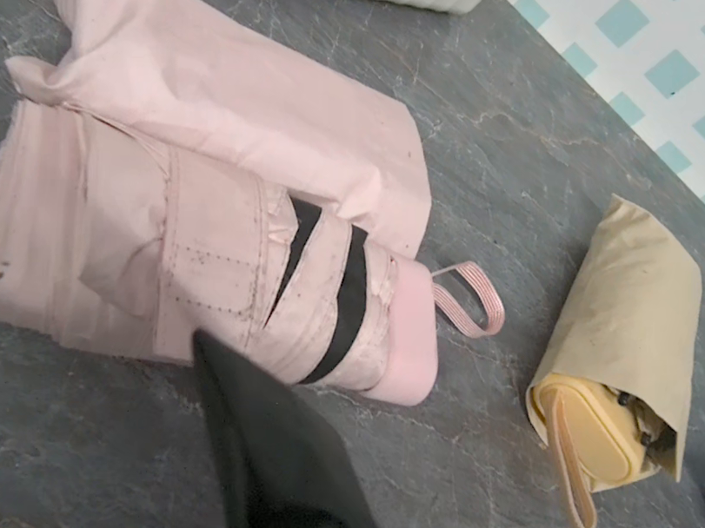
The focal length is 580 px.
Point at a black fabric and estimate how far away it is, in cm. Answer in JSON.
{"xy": [352, 289], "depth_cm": 18.9}
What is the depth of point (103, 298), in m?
0.145
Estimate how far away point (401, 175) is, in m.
0.252
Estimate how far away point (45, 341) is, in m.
0.172
